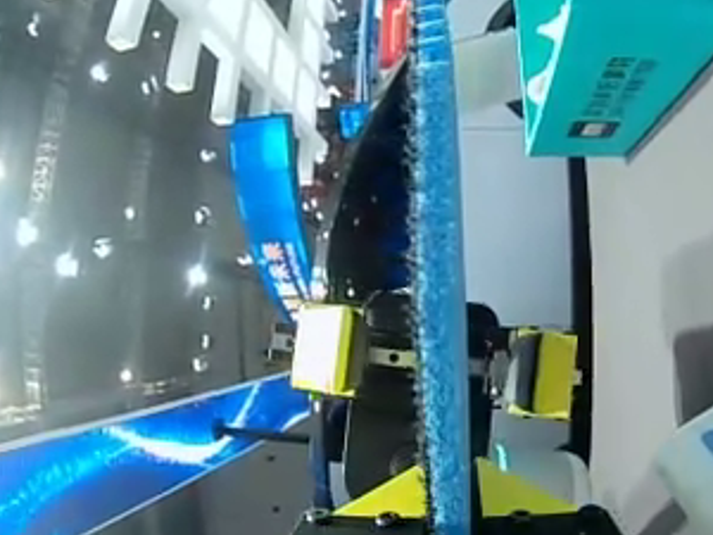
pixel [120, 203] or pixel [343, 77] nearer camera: pixel [120, 203]
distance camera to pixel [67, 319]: 15.8 ft
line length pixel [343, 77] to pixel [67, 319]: 16.8 ft
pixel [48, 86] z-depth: 14.2 ft
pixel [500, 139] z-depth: 8.4 ft
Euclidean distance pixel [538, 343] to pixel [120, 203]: 19.9 ft
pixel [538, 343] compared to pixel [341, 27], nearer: pixel [538, 343]
